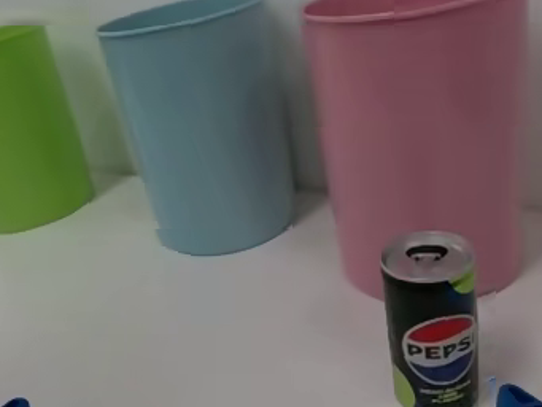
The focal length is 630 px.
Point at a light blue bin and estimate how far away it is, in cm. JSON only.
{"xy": [204, 121], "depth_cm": 55.3}
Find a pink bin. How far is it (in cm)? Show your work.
Location: (421, 118)
Edges: (321, 136), (522, 130)
Apparent size = √((522 − 321)² + (136 − 130)²) = 201 px
Real size ≈ 14.2 cm
Distance from the camera = focal length × real size ÷ apparent size = 630 × 14.2 ÷ 201 = 44.5 cm
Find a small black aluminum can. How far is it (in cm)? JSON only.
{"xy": [431, 348], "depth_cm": 35.1}
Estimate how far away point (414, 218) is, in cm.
45.1
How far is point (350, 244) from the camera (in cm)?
50.2
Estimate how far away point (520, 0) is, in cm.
39.6
